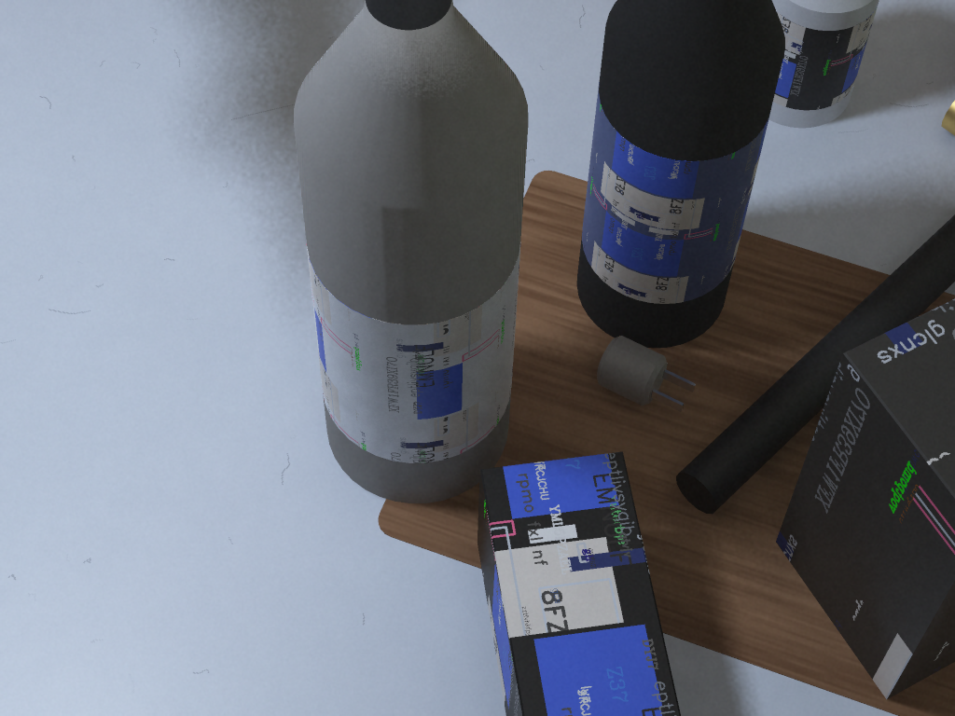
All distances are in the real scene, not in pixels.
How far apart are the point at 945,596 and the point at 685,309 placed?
0.218m

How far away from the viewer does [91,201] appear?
37.06 inches

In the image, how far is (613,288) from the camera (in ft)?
2.850

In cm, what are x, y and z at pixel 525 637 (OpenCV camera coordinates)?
(2.0, 11.4, 73.8)

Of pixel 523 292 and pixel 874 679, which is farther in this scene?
pixel 523 292

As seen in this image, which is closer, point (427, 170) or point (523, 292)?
point (427, 170)

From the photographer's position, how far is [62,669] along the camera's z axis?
80.5 centimetres

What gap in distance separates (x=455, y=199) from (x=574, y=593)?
187 mm

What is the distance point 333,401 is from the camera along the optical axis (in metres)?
0.809

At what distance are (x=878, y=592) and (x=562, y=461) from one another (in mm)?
144

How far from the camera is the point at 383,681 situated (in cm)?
80.5

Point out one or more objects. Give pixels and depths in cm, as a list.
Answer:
- plug (638, 373): 86.0 cm

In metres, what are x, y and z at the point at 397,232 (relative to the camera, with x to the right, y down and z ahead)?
(-0.029, -0.046, 0.666)

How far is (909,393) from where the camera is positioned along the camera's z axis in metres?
0.692

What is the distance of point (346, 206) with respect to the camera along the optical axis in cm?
66.3

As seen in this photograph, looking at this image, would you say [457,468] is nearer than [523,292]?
Yes

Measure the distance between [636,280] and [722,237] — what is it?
47 millimetres

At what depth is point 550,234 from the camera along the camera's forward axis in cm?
93.5
